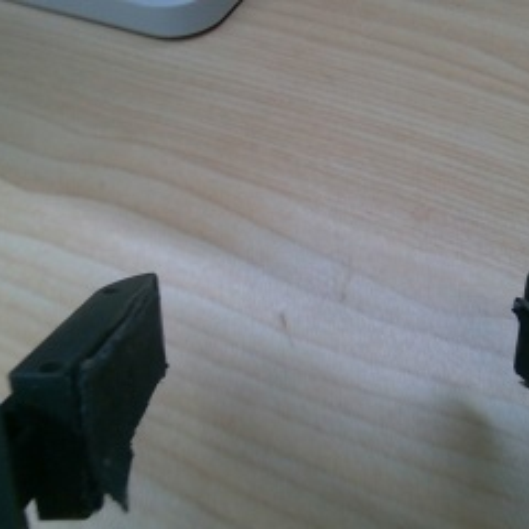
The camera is 0.11 metres above the table.
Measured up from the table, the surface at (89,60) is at 0.00 metres.
